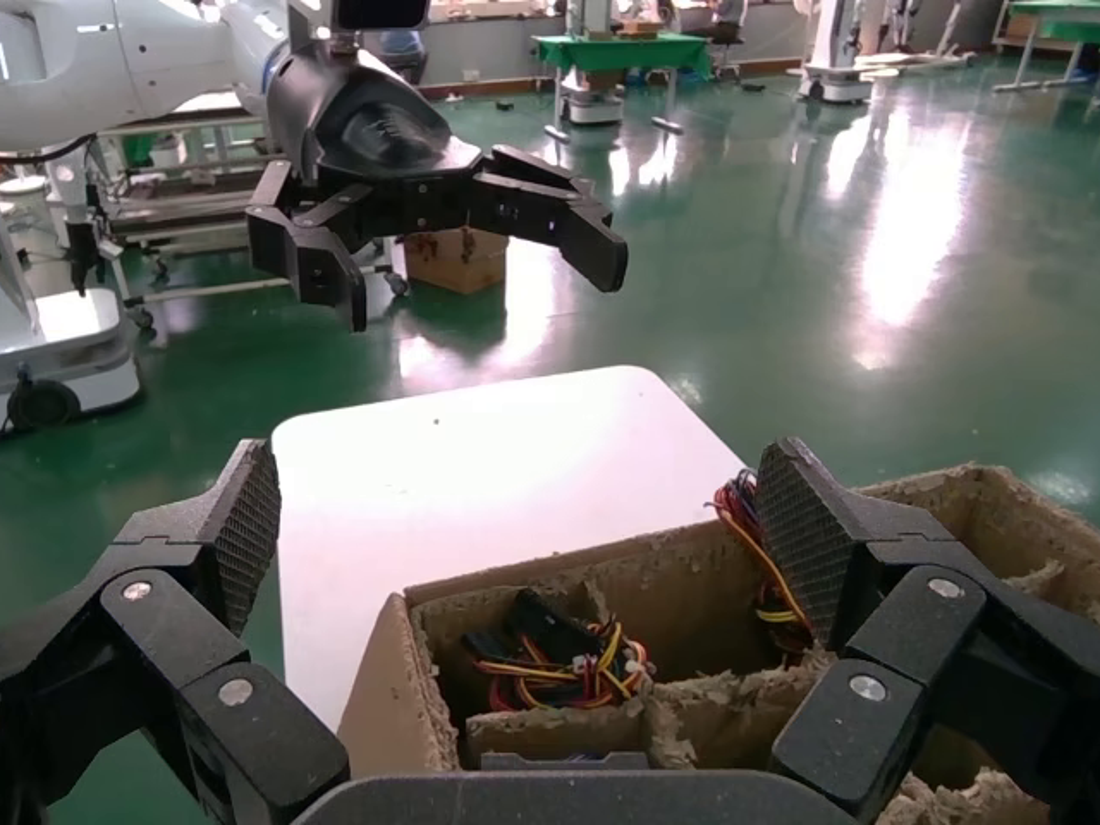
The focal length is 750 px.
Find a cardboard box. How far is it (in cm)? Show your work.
Location: (456, 256)
Edges: (404, 260), (506, 260)
Apparent size = 506 - 404 = 102 px
True size ≈ 45.8 cm
Depth = focal length * true size / apparent size = 750 * 45.8 / 102 = 336.8 cm
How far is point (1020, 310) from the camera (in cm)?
289.5
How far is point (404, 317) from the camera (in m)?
3.057
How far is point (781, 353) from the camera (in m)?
2.686
